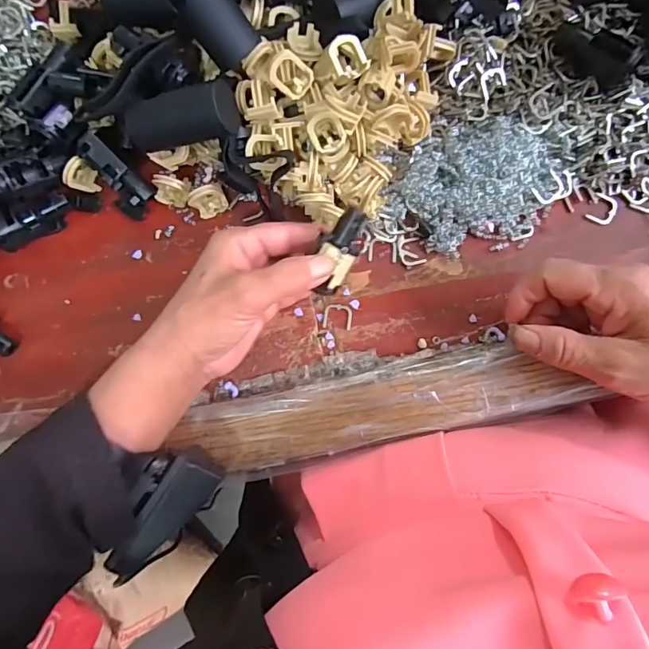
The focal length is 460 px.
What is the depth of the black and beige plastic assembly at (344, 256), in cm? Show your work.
Opposite edges: (348, 207), (329, 294)
Actual size ~ 5.1 cm
Size in the image = sqrt((348 - 329)**2 + (294 - 207)**2) = 89 px
Depth = focal length * actual size / size in the image = 460 * 5.1 / 89 = 26.4 cm
